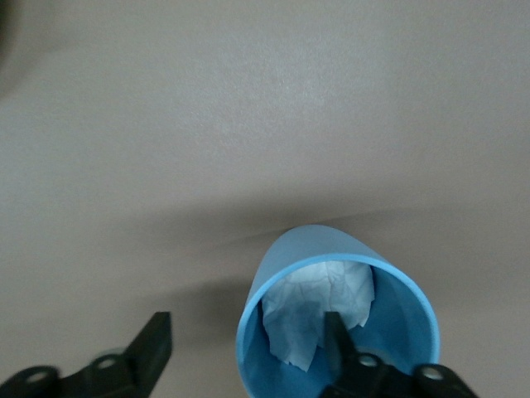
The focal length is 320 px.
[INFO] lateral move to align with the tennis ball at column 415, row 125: not in frame
[INFO] cup position in the image: column 406, row 318
